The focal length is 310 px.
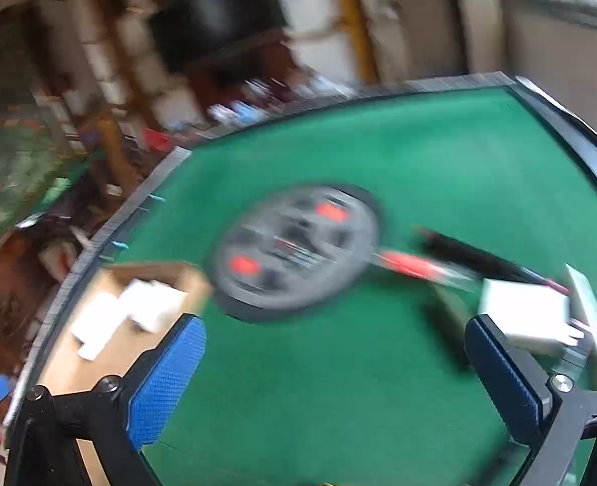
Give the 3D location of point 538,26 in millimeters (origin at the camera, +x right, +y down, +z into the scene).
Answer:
(1270, -1180, 979)

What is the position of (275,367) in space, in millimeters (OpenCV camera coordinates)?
(-22, 111, 261)

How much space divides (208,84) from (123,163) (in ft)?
4.856

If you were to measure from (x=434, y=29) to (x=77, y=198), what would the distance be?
102.58 inches

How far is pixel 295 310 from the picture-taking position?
30.0cm

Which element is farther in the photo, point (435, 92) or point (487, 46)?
point (487, 46)

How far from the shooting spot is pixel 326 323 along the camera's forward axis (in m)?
0.277

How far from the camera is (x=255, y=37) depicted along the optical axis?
2017 millimetres

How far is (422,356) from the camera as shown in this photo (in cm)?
21.9

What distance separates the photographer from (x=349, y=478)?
0.171 metres

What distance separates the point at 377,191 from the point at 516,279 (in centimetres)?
21.8

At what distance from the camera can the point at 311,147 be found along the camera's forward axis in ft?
1.802

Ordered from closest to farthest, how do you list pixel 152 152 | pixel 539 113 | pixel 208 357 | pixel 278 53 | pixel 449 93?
pixel 208 357
pixel 539 113
pixel 449 93
pixel 278 53
pixel 152 152

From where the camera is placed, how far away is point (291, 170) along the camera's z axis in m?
0.509

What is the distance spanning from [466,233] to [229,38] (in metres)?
2.509

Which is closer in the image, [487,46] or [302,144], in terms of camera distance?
[302,144]

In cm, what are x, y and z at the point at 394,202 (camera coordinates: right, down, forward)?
(11.7, -5.0, 36.5)

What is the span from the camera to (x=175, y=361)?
9.1cm

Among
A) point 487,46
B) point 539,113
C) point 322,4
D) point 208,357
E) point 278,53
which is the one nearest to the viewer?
point 208,357

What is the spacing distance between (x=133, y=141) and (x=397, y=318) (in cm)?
211.1

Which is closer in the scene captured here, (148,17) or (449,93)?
(449,93)

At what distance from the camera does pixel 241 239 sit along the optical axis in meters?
0.414

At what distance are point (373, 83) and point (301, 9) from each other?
2.731 ft
